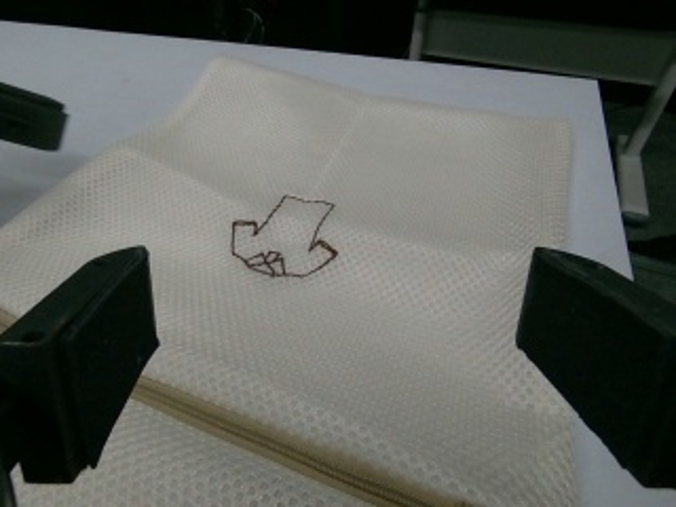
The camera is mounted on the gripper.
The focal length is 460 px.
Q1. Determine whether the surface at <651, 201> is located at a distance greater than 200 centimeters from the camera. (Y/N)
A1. N

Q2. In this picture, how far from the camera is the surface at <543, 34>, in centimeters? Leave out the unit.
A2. 145.8

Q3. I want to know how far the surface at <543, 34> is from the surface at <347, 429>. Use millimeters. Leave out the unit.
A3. 1604

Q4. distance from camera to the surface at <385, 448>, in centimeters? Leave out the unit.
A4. 17.1

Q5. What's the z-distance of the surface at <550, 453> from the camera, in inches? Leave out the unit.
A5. 6.9

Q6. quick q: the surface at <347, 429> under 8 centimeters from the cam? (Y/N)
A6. N

